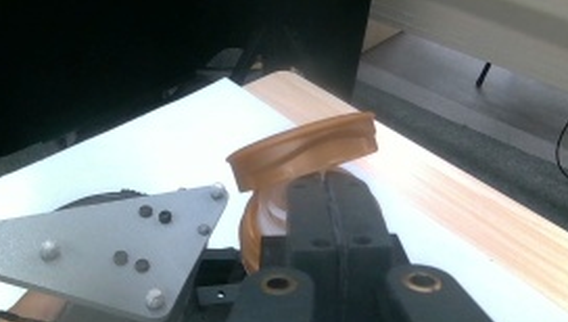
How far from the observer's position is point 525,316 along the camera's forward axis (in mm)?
346

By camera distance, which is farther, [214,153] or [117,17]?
[117,17]

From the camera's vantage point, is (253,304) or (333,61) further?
(333,61)

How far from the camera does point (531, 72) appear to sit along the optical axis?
4.510ft

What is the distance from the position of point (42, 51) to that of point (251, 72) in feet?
2.31

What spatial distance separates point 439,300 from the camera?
65mm

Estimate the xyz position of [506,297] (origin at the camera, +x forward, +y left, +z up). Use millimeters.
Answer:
(359, -179, -110)

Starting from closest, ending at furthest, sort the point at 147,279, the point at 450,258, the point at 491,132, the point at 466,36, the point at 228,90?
the point at 147,279 < the point at 450,258 < the point at 228,90 < the point at 466,36 < the point at 491,132

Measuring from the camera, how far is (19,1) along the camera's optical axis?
3.686 feet

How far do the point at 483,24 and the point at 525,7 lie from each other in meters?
0.13

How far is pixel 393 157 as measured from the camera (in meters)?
0.52

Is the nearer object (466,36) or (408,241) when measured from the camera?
(408,241)

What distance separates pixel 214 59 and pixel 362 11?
0.53m

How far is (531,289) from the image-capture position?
364 millimetres

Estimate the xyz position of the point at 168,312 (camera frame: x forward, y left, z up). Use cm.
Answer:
(13.8, 3.6, -4.7)

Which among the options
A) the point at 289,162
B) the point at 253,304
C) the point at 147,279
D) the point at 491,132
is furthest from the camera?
the point at 491,132

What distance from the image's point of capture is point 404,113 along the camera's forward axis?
172.2 centimetres

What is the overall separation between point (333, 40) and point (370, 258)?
1.51 metres

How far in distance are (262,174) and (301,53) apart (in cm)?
147.8

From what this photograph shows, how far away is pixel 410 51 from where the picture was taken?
199.4 centimetres

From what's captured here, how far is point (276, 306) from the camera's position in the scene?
2.53 inches

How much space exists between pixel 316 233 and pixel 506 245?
39.8 cm

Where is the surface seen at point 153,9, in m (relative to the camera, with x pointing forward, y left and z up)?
(1.357, 0.385, 0.446)
